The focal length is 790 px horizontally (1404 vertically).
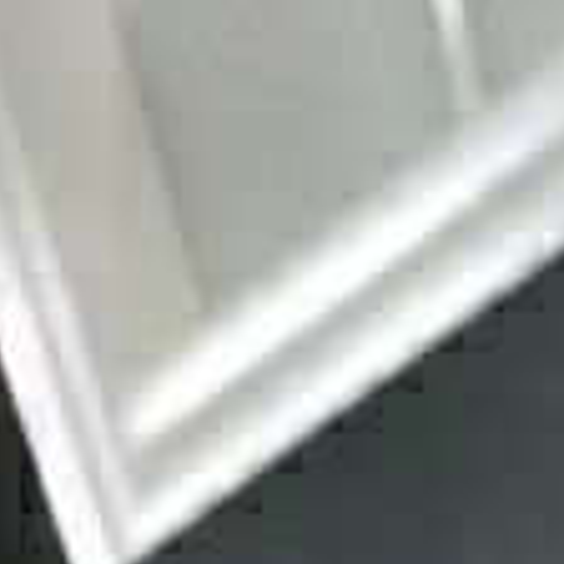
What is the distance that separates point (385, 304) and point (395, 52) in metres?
0.057

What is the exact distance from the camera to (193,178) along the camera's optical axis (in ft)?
0.581

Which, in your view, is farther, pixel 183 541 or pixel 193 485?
pixel 183 541

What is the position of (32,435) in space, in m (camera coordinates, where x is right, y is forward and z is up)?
(-0.037, 0.127, -0.013)

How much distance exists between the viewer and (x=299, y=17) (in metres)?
0.170

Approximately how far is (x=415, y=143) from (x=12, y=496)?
10.5cm

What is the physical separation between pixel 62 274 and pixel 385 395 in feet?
0.265

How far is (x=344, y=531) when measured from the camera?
0.619 feet

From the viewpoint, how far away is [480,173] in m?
0.119

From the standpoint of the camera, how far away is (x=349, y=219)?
0.124 m

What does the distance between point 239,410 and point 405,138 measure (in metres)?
0.063

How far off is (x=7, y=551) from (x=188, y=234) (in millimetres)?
64

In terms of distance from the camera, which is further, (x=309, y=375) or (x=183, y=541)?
(x=183, y=541)

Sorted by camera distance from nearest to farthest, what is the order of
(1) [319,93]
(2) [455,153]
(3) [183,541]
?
(2) [455,153], (1) [319,93], (3) [183,541]

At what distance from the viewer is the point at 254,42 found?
0.563 ft

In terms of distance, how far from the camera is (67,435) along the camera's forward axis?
12.7 cm

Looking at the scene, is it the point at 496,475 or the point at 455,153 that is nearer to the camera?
the point at 455,153

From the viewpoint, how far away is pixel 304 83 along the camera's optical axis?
0.172 metres

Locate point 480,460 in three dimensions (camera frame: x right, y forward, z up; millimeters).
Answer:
(46, 182, -24)

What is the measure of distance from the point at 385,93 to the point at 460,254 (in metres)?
0.056

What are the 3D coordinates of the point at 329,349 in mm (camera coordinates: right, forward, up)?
(7, 123, -6)

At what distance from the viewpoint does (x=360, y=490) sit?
0.187 metres

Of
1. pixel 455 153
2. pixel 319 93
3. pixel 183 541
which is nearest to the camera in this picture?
pixel 455 153
